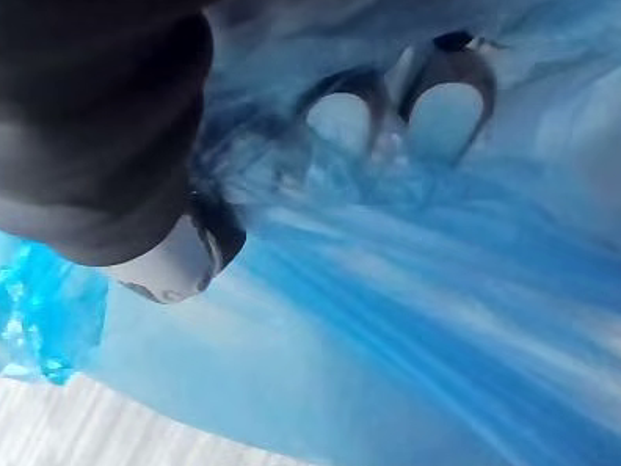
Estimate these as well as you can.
- Find out if the spot at pixel (112, 220) is farther than 17cm from the camera
- No
- I'd like the distance from the camera to the spot at pixel (124, 145). Answer in a sentence.
- Along the camera's viewing axis, the spot at pixel (124, 145) is 5.8cm out.
- How far off is the spot at pixel (177, 269) from whoever took this picture? Answer in a sentence.
- The camera sees the spot at pixel (177, 269) at a depth of 10.3cm.
- Camera distance of the spot at pixel (3, 156)? Answer in a sentence.
- The spot at pixel (3, 156) lies at roughly 5.1cm from the camera.
